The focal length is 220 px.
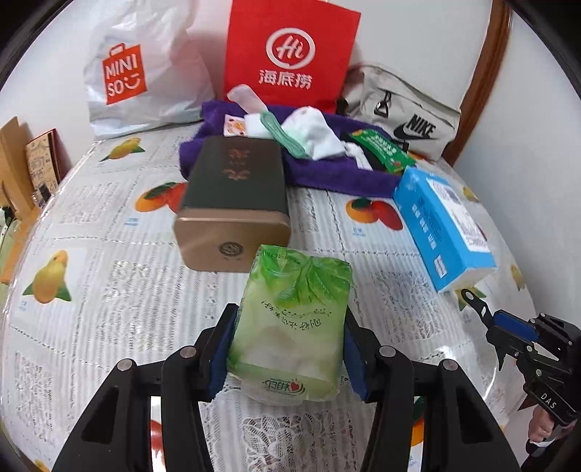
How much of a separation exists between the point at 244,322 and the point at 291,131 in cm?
24.7

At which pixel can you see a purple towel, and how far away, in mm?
(327, 171), 245 mm

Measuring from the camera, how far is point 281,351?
9.1 centimetres

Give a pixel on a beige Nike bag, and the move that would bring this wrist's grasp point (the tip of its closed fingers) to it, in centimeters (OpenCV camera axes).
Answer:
(399, 113), offset (24.4, -33.5, 23.7)

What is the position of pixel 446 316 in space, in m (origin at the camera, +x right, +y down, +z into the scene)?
(0.175, 0.070, 0.192)

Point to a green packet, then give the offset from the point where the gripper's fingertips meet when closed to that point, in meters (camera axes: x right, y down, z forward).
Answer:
[381,149], offset (0.150, -0.198, 0.174)

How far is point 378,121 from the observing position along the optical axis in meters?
0.39

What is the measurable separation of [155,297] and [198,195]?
3.48 inches

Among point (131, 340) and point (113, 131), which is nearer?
point (131, 340)

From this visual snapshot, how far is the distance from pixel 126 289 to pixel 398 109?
1.797ft

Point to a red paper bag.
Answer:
[291,55]

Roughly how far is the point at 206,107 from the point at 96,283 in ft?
1.04

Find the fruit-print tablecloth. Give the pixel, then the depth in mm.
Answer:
(109, 291), 145 mm

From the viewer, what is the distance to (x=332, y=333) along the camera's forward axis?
99 mm

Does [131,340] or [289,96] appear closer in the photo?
[131,340]

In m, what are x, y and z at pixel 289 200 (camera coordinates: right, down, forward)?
(0.003, -0.058, 0.247)

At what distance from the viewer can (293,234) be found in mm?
220

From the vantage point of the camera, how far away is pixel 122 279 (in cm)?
15.5

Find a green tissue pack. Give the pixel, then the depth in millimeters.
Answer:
(291, 320), 100 millimeters

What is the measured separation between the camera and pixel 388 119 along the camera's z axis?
1.250 ft

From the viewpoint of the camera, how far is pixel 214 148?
0.590 feet

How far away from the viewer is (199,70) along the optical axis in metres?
0.27

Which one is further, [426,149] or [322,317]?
[426,149]
